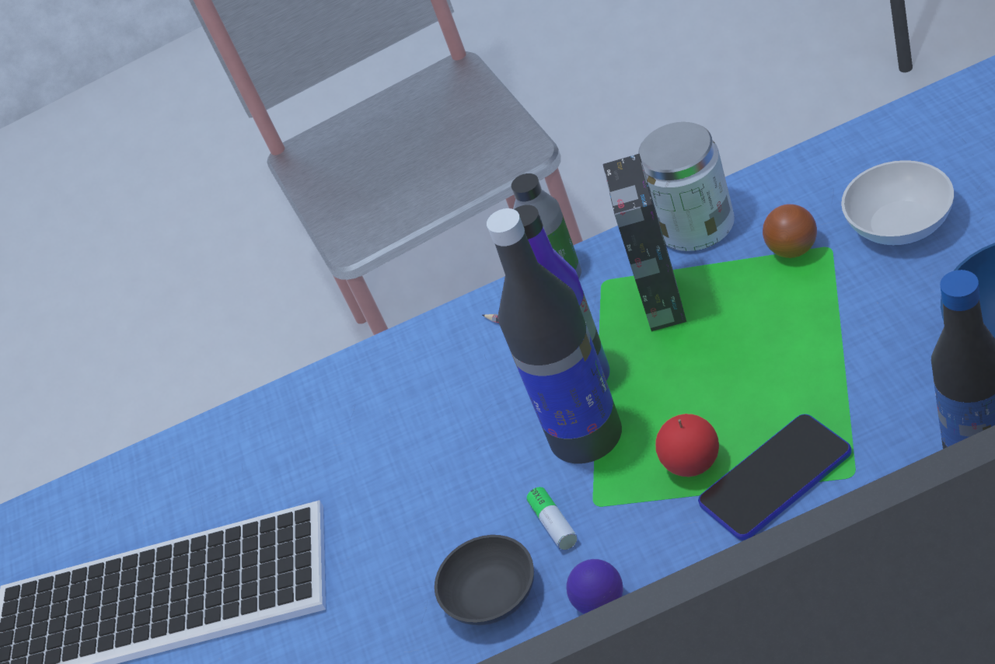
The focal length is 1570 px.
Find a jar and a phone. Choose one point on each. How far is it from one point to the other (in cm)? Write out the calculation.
Jar: at (687, 186), depth ≈ 164.7 cm
Phone: at (774, 476), depth ≈ 147.4 cm
Offset across the image ≈ 29.5 cm
Depth offset = 164.7 - 147.4 = 17.3 cm
Straight-line distance = √(offset across the image² + depth offset²) = √(29.5² + 17.3²) = 34.2 cm
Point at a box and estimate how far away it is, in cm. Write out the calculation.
Location: (644, 242)
Edges: (619, 159), (668, 327)
Size in the image = √((668 - 619)² + (327 - 159)²) = 175 px
Physical size ≈ 18.9 cm
Depth = focal length × physical size / size in the image = 1570 × 18.9 / 175 = 169.6 cm
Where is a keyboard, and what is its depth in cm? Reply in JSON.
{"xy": [169, 592], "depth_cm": 158.1}
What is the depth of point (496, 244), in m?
1.388
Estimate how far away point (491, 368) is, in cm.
168.8
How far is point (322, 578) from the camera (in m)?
1.546
